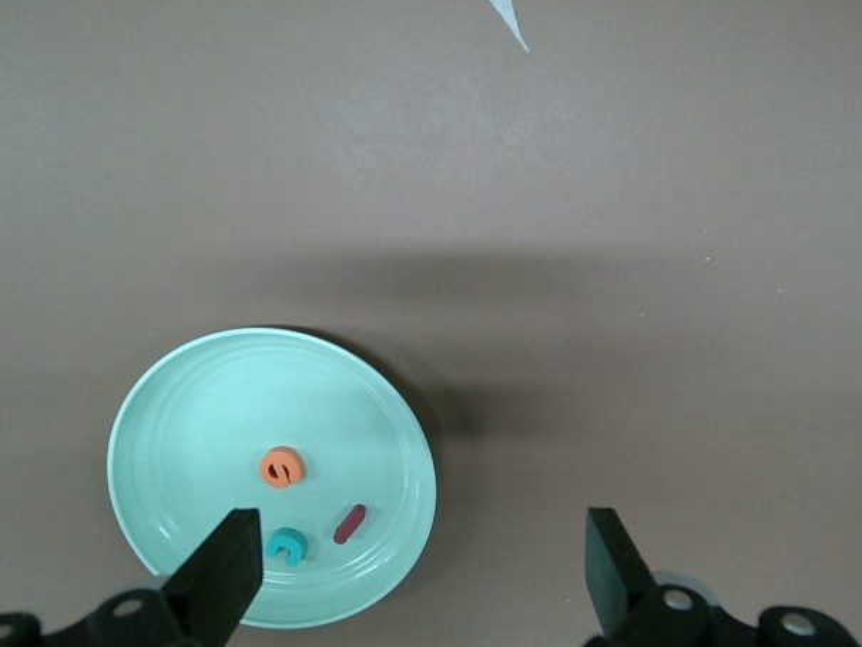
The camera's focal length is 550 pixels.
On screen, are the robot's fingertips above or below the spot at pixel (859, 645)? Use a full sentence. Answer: In the photo, the robot's fingertips are above the spot at pixel (859, 645).
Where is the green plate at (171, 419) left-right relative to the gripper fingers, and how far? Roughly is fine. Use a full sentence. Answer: The off-center distance of the green plate at (171, 419) from the gripper centerline is 7 in to the left.
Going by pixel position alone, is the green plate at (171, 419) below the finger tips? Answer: No.
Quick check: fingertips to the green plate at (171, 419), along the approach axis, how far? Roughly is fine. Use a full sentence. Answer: The approach-axis offset between the TCP and the green plate at (171, 419) is 7 in.
